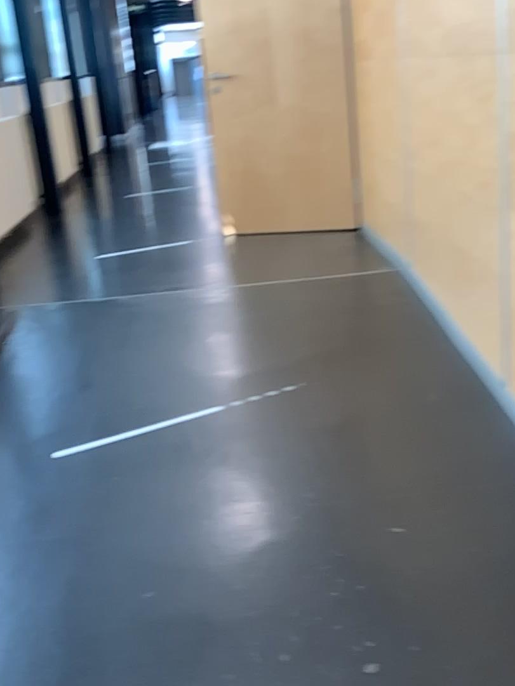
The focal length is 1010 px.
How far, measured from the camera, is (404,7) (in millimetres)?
4750

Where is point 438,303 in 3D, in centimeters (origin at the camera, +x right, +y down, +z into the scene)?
(81, -18, 452)

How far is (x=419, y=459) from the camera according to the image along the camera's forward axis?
10.8ft

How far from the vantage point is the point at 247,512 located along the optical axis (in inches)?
121

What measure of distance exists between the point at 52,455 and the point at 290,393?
95 centimetres

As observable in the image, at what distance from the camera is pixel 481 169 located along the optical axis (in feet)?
11.9

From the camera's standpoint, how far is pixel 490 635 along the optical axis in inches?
94.2

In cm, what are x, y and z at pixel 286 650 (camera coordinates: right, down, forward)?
(7, 75, 242)

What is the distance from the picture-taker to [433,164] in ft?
14.3

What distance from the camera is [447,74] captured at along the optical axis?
403 centimetres

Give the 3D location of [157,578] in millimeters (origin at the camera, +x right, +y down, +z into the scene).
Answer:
(-277, 652, 2764)

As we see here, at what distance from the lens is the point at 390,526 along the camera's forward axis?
2914mm

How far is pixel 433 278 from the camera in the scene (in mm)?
4546
